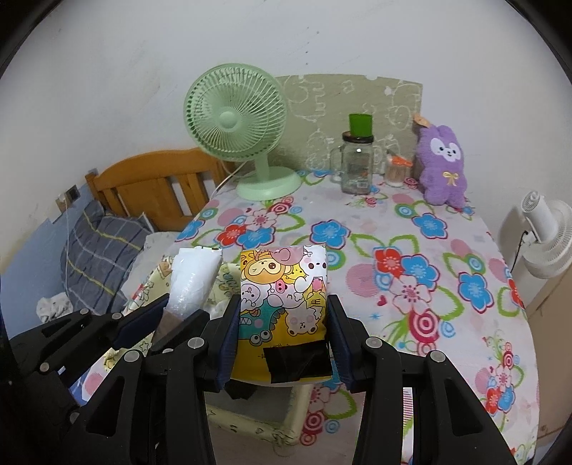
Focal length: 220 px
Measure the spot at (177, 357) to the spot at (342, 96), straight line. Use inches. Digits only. 23.9
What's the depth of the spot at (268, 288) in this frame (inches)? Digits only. 4.4
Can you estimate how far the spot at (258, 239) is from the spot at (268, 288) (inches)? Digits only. 11.8
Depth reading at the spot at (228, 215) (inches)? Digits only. 19.1
